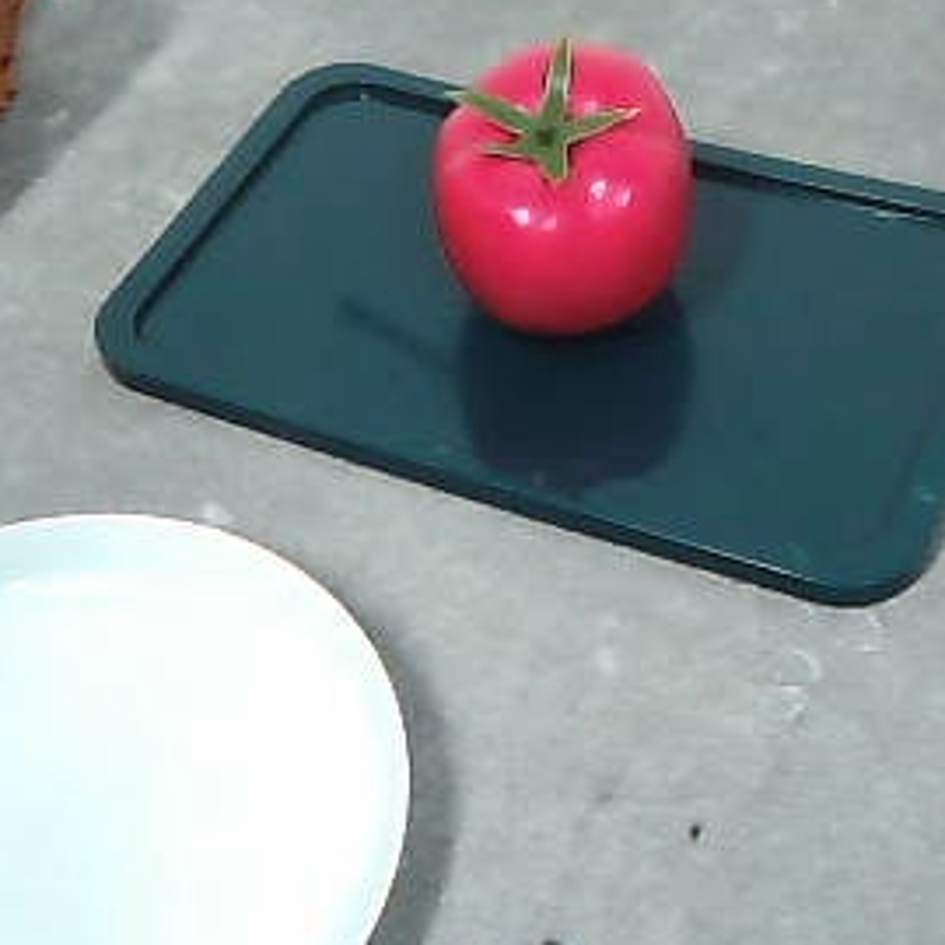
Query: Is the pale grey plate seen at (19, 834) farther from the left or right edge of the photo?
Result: Right.
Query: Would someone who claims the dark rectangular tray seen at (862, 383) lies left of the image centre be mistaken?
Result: Yes.
